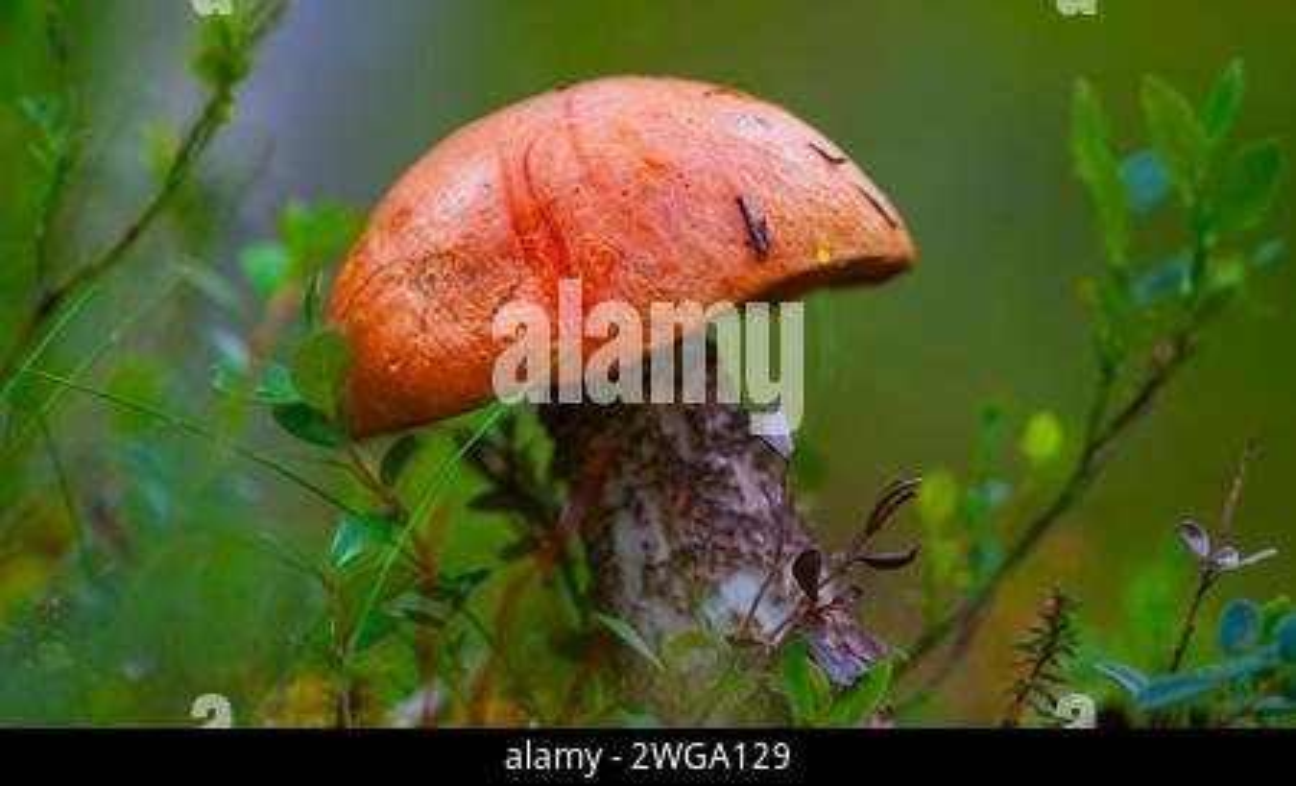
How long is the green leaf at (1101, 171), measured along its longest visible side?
I'd put the green leaf at (1101, 171) at 3.4 cm.
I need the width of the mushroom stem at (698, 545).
Roughly 3.8 cm.
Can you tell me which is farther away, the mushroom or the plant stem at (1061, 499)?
Farther: the plant stem
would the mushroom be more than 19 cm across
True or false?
false
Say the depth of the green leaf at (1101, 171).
That's 36.2 cm.
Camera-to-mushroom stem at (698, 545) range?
Looks like 33.9 cm.
